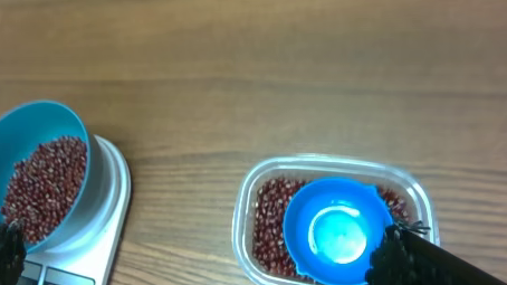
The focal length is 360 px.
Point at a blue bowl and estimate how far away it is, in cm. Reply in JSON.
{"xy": [336, 218], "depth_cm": 33.8}
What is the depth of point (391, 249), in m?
0.09
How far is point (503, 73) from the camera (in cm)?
38.2
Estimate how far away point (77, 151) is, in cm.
43.2
